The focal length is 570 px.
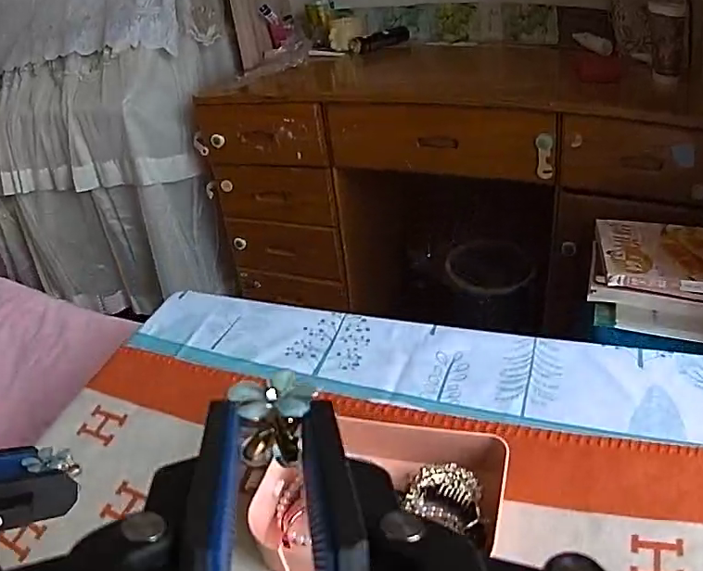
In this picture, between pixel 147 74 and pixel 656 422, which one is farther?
pixel 147 74

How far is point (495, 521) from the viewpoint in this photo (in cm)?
36.4

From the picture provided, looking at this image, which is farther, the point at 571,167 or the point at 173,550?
the point at 571,167

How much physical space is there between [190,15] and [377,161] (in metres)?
0.649

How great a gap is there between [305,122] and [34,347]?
2.395 ft

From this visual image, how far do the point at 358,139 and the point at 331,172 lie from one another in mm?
114

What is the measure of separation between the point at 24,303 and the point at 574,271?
1.113 meters

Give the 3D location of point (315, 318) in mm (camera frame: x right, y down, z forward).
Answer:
(-40, 37, 642)

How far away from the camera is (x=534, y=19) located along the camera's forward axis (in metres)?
1.365

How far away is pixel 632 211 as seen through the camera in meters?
1.030

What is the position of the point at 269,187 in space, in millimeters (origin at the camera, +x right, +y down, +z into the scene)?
(-196, -237, 1350)

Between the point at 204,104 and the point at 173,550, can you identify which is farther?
the point at 204,104

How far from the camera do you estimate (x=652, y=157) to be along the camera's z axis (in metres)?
0.952

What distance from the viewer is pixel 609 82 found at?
41.62 inches

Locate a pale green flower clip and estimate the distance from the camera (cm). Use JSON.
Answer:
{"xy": [272, 398], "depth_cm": 13.0}

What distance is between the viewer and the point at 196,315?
66.7 centimetres

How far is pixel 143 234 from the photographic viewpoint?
1490 millimetres

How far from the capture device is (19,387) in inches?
30.08
